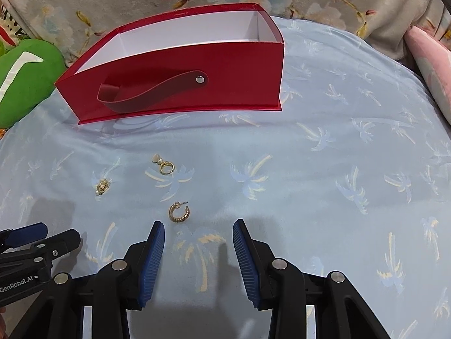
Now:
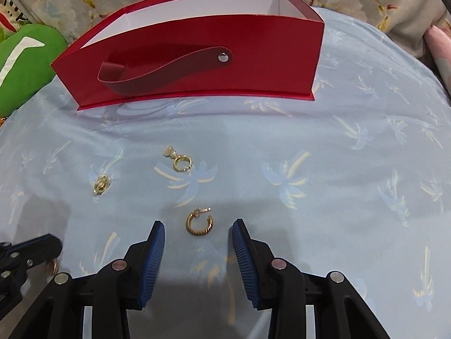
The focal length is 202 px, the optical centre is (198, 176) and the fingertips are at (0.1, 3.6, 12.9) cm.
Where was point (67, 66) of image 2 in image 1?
[69, 86]
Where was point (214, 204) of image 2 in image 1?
[191, 198]
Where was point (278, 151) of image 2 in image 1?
[245, 156]
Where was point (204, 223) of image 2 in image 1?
[182, 212]
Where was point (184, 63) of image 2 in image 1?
[168, 85]
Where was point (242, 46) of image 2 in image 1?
[216, 69]
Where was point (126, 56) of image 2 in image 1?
[120, 78]
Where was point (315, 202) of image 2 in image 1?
[274, 194]
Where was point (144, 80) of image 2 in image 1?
[135, 100]
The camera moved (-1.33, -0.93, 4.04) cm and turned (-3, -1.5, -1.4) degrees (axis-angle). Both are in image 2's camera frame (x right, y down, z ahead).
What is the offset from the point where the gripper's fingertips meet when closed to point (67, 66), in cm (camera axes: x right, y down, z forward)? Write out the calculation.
Same point in image 1: (69, 86)
Lens distortion: too large to triangulate
Depth by eye ~ 19.1 cm
Right of the camera ~ -17.0 cm
Down from the camera ~ -14.2 cm
From the fingertips = (right, down, depth) - fingertips = (-17.0, -14.2, 19.1) - (0.1, 3.6, 12.9) = (-17.1, -17.8, 6.2) cm
Would closing now pinch that exact spot? no
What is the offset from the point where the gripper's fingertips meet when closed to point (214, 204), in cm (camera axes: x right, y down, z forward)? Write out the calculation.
Same point in image 1: (191, 198)
Lens distortion: small
Without the rotation = (191, 198) rotated by (3, 1.5, 1.4) degrees = (196, 187)
Parallax in x = 196 - 214 = -18 px
Pixels from centre = 196 - 198 = -2 px
Depth = (focal length * move right - pixels from centre * move ahead) / parallax = (202 * (-1.33) - (-2) * 4.04) / (-18) = (-268.66 - (-8.08)) / (-18) = -260.58 / (-18) = 14.5 cm
Right of the camera = (x - centre x) * depth / focal length = (214 - 198) * 14.5 / 202 = 1.1 cm
Down from the camera = (y - centre y) * depth / focal length = (204 - 176) * 14.5 / 202 = 2.0 cm
From the fingertips = (right, down, depth) - fingertips = (1.1, 2.0, 14.5) - (0.1, 3.6, 12.9) = (1.0, -1.6, 1.6) cm
Would closing now pinch that exact spot? no
